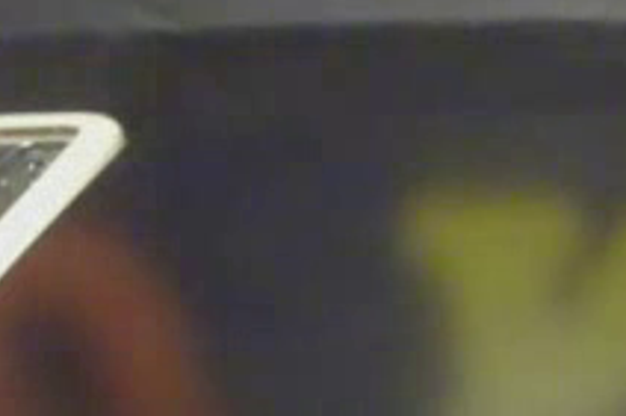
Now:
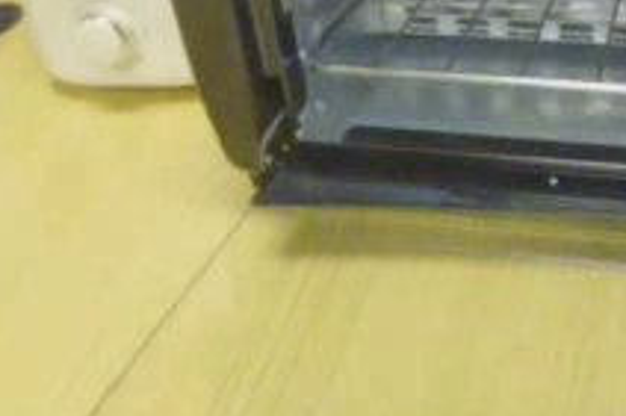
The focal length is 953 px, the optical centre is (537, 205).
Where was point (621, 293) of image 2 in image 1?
out of view
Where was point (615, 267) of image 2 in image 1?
out of view
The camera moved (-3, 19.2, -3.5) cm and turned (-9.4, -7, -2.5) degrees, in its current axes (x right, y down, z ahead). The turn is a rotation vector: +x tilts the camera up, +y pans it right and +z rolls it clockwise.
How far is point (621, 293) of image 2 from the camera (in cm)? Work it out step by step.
In image 1: out of view, so can't triangulate
Depth by eye ≈ 30.1 cm
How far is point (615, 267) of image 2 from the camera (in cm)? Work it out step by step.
In image 1: out of view, so can't triangulate
Depth by eye ≈ 31.2 cm
